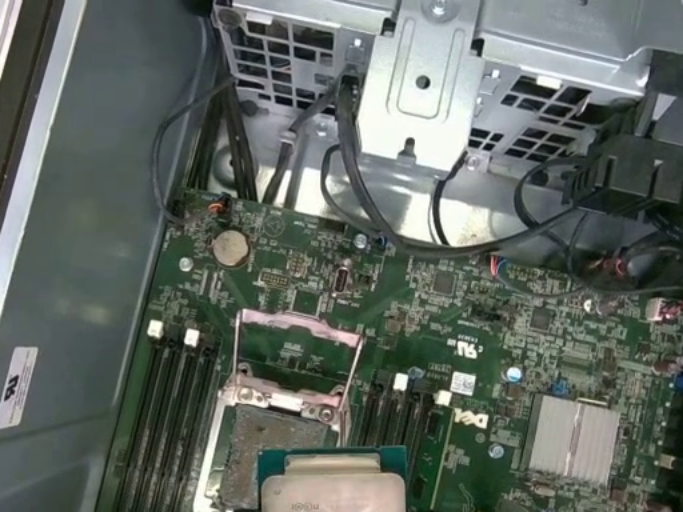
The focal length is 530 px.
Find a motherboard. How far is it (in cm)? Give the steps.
Location: (526, 403)
Opposite edges: (130, 377), (656, 493)
Apparent span = √((656 - 130)² + (493 - 377)²) = 539 px
True span ≈ 30.2 cm
Depth = focal length · true span / apparent span = 530 · 30.2 / 539 = 29.7 cm
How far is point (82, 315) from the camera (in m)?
0.225
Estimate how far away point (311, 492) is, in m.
0.157
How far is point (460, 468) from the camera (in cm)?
29.5
